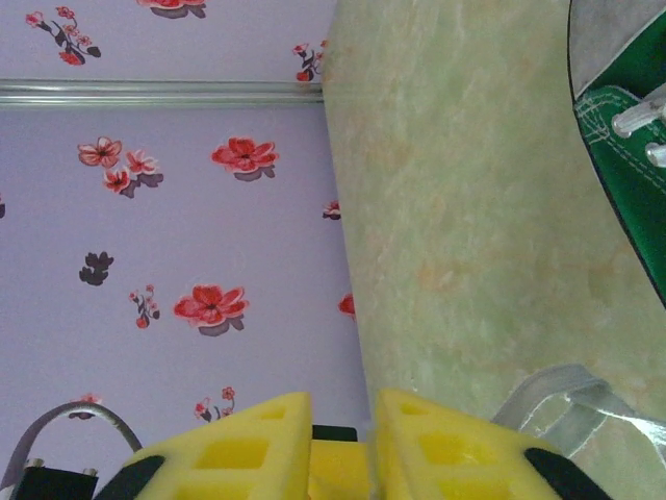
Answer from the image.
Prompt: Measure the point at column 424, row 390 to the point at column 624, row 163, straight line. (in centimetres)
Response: 31.6 centimetres

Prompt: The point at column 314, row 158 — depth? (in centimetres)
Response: 76.7 centimetres

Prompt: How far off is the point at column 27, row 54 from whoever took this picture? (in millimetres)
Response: 613 millimetres

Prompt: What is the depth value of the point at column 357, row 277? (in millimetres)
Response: 608 millimetres

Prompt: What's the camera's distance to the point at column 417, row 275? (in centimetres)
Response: 40.5 centimetres

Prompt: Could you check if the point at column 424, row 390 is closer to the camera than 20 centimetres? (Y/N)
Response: N

